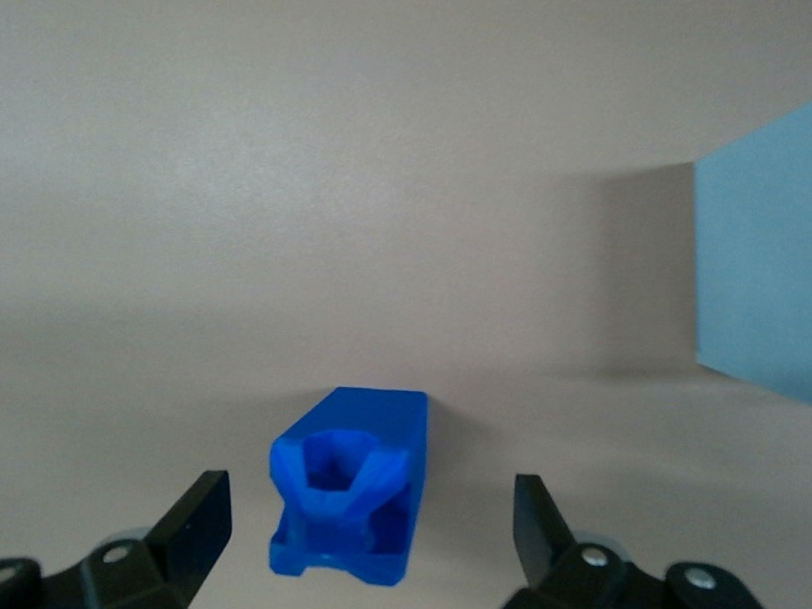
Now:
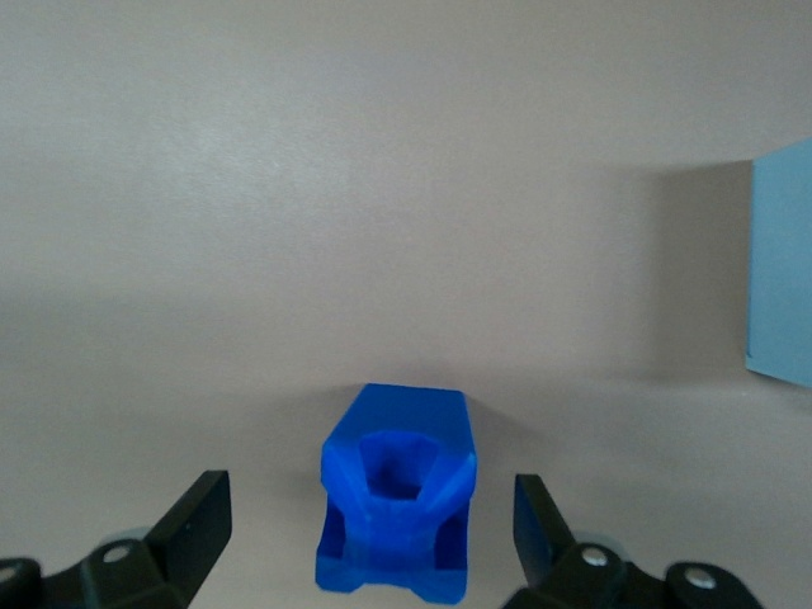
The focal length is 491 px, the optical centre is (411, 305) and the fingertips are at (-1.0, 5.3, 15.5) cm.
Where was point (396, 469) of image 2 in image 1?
[342, 464]
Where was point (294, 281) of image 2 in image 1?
[268, 294]
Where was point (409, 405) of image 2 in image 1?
[365, 406]
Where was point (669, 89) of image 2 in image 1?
[611, 96]
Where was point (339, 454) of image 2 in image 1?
[284, 452]
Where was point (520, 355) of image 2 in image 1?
[479, 356]
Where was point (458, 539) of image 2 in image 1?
[399, 528]
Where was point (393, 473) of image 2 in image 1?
[340, 468]
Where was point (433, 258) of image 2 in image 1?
[393, 267]
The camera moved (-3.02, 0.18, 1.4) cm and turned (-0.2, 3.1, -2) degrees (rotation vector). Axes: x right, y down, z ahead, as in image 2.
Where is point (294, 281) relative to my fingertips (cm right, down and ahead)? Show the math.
Match in image 1: (268, 294)
Lens distortion: small
Without the rotation = (268, 294) rotated by (0.2, -3.1, 2) degrees = (239, 287)
Disparity in x = 239 − 294 = -55 px
Pixels from centre = 239 − 411 = -172 px
Depth = (focal length × move right − pixels from centre × move ahead) / disparity = (491 × (-3.02) − (-172) × 1.4) / (-55) = (-1482.82 − (-240.8)) / (-55) = -1242.02 / (-55) = 22.6 cm
Right of the camera = (x − centre x) × depth / focal length = (294 − 411) × 22.6 / 491 = -5.4 cm
Down from the camera = (y − centre y) × depth / focal length = (281 − 305) × 22.6 / 491 = -1.1 cm
From the fingertips = (right, down, depth) − fingertips = (-5.4, -1.1, 22.6) − (-1.0, 5.3, 15.5) = (-4.4, -6.4, 7.1) cm
Is that point where the fingertips would close? no
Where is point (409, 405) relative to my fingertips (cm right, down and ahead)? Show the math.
Match in image 1: (365, 406)
Lens distortion: small
Without the rotation = (365, 406) rotated by (0.2, -3.1, 2) degrees = (335, 403)
Disparity in x = 335 − 409 = -74 px
Pixels from centre = 335 − 411 = -76 px
Depth = (focal length × move right − pixels from centre × move ahead) / disparity = (491 × (-3.02) − (-76) × 1.4) / (-74) = (-1482.82 − (-106.4)) / (-74) = -1376.42 / (-74) = 18.6 cm
Right of the camera = (x − centre x) × depth / focal length = (409 − 411) × 18.6 / 491 = -0.1 cm
Down from the camera = (y − centre y) × depth / focal length = (405 − 305) × 18.6 / 491 = 3.8 cm
From the fingertips = (right, down, depth) − fingertips = (-0.1, 3.8, 18.6) − (-1.0, 5.3, 15.5) = (0.9, -1.5, 3.1) cm
Is that point where the fingertips would close? no
